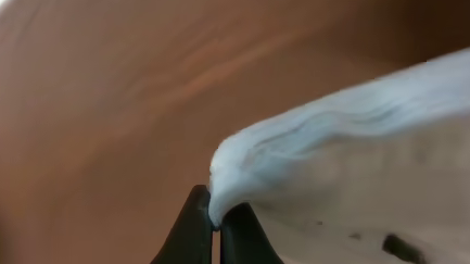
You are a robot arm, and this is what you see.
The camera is 27 cm above the table.
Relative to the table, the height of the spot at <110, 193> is 0 cm.
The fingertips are 19 cm off the table.
